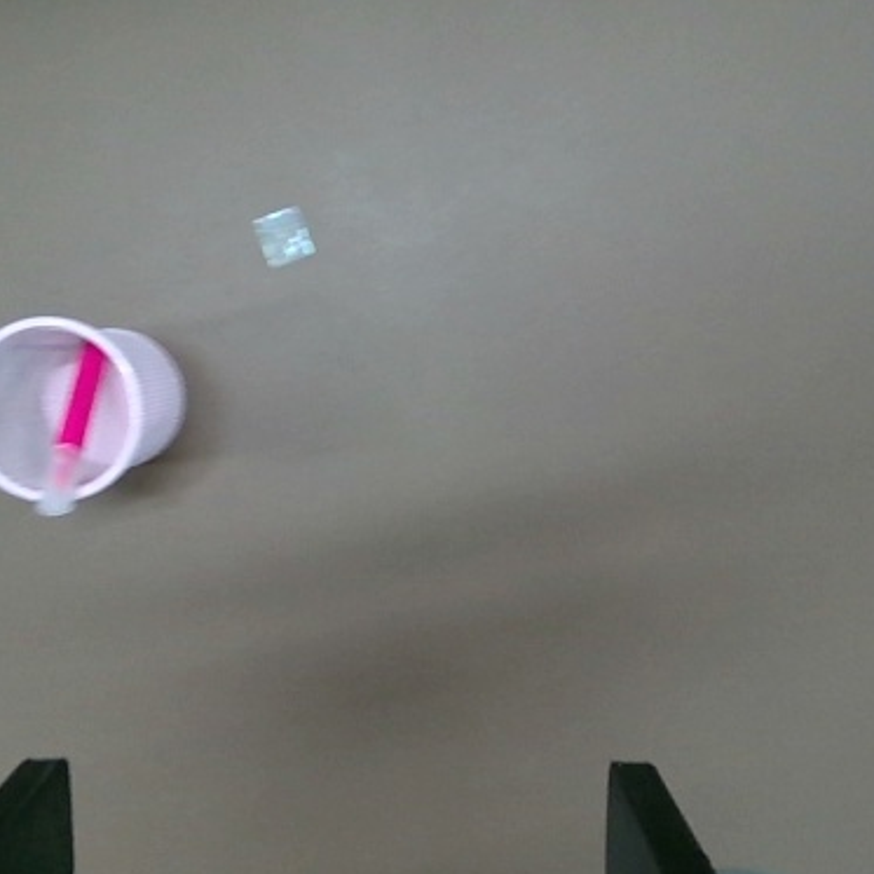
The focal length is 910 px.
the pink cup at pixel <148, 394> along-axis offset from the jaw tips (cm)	30.7
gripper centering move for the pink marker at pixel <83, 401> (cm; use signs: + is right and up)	(-15.0, 5.5)
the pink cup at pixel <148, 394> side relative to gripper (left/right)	left
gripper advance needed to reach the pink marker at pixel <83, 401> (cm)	29.8
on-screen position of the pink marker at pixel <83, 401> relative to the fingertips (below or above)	above
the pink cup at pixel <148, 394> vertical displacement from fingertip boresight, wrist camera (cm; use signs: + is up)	5.8
